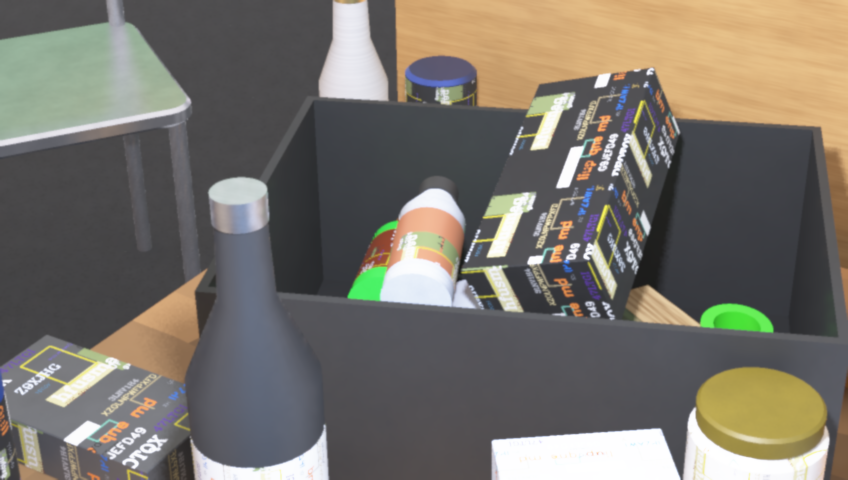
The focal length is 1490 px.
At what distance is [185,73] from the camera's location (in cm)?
360.6

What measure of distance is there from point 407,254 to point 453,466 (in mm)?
149

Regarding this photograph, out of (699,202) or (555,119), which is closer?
(555,119)

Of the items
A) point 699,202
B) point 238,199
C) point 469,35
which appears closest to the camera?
point 238,199

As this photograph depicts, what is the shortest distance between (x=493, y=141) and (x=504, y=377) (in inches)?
11.71

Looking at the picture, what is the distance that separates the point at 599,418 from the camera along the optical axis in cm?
92.8

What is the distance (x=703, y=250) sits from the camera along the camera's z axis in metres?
1.189

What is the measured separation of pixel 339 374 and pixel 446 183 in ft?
0.685

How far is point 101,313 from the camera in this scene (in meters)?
2.669

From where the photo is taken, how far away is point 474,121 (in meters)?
1.167

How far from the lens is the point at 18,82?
2.424 meters

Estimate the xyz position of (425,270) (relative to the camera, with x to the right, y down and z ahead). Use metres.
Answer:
(0.001, 0.021, 1.003)

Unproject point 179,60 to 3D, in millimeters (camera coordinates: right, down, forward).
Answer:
(-604, -444, 3676)

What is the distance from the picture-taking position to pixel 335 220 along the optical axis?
123.4 centimetres

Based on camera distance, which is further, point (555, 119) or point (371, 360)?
point (555, 119)

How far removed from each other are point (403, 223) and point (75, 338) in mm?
1668

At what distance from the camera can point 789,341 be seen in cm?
87.7

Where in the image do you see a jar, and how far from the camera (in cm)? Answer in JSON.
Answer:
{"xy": [756, 428], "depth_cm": 82.9}
